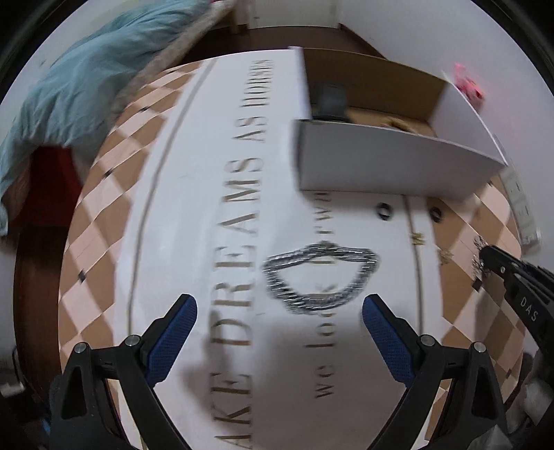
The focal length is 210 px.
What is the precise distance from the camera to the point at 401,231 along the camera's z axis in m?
0.15

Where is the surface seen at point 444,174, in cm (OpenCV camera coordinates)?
(12.8, -4.7, 12.2)

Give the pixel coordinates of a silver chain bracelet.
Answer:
(320, 273)

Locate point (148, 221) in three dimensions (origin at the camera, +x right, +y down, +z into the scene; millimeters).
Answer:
(-113, -12, 159)

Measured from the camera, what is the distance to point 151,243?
0.15 m

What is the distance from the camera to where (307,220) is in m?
0.15

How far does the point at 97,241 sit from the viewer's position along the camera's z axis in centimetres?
15.6

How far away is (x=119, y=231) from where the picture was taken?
0.16 metres

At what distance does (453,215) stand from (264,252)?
0.18m

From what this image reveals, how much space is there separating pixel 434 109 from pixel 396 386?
0.941 feet

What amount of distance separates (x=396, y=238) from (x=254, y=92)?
0.735ft

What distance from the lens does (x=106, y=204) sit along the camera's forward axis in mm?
169

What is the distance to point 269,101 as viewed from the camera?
205 millimetres

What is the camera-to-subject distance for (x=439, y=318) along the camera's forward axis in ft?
0.40

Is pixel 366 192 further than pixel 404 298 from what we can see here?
Yes

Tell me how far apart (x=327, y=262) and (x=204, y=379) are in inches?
4.79

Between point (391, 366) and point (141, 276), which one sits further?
point (141, 276)

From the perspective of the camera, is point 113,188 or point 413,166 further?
point 113,188
